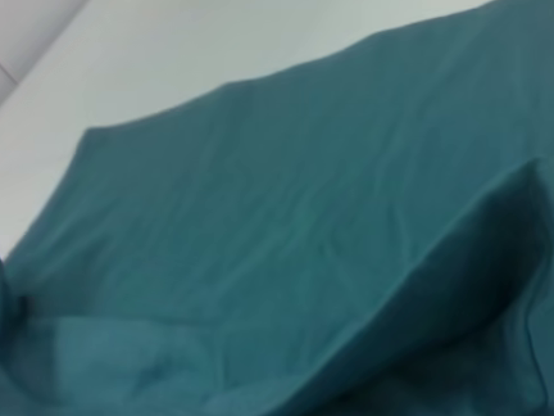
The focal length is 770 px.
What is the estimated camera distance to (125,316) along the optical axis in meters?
0.482

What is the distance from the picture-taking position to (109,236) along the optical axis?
0.574 meters

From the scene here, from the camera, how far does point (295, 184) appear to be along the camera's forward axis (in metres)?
0.484

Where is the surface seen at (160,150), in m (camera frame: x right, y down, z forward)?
(-0.094, -0.046, 0.634)

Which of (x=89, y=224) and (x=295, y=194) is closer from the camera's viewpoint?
(x=295, y=194)

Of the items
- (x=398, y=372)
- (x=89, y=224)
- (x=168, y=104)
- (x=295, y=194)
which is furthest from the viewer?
(x=168, y=104)

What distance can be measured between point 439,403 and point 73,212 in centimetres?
41.9

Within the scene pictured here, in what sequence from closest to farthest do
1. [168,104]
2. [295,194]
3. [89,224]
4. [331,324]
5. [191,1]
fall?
[331,324]
[295,194]
[89,224]
[168,104]
[191,1]

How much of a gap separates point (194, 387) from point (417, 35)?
0.922 feet

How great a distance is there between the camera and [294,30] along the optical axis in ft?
2.164

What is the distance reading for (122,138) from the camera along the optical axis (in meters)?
0.705

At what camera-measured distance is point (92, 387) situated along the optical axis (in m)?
0.441

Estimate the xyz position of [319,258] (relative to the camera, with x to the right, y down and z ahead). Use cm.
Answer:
(2.3, 2.7, 41.7)

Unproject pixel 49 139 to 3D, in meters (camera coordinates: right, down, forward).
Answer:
(-0.243, -0.073, 0.843)

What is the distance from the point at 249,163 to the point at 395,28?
5.53 inches

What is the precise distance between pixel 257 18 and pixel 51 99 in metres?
0.334

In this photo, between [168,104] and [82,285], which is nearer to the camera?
[82,285]

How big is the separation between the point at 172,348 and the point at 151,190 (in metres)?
0.194

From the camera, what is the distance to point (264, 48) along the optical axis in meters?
0.670

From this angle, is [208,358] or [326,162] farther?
[326,162]

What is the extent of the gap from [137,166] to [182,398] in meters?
0.288

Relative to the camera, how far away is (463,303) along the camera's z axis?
304 millimetres

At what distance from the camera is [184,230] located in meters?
0.520
